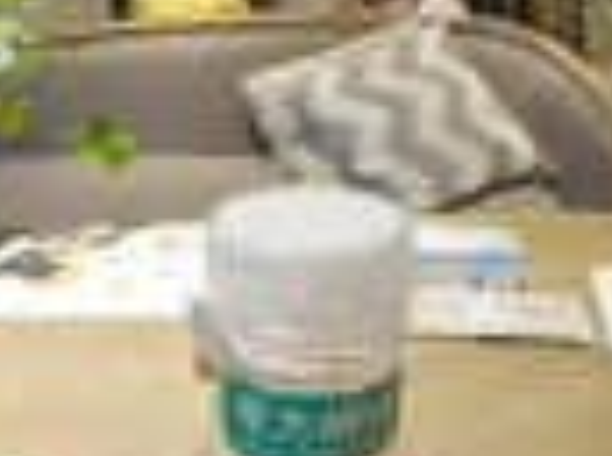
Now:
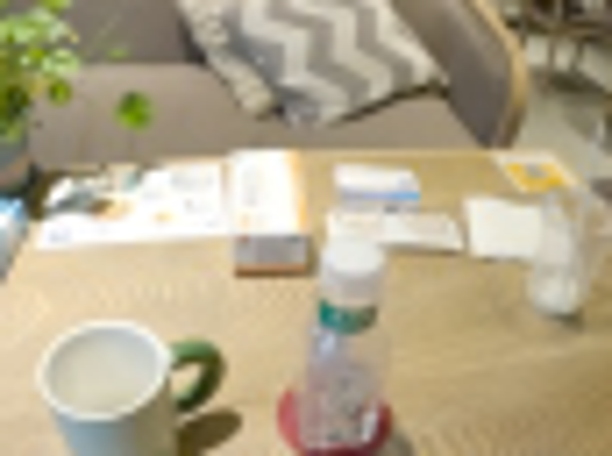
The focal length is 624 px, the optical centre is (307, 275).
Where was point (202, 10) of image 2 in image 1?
[268, 91]
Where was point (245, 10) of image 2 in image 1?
[315, 88]
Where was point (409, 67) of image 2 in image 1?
[508, 152]
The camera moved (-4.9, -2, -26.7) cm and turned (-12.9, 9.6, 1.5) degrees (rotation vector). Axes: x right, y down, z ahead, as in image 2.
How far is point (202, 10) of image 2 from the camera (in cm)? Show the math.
In image 1: (268, 91)
Lens distortion: too large to triangulate
Estimated depth ≈ 142.0 cm
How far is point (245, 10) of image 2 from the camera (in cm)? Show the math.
In image 1: (315, 88)
Lens distortion: too large to triangulate
Estimated depth ≈ 134.7 cm
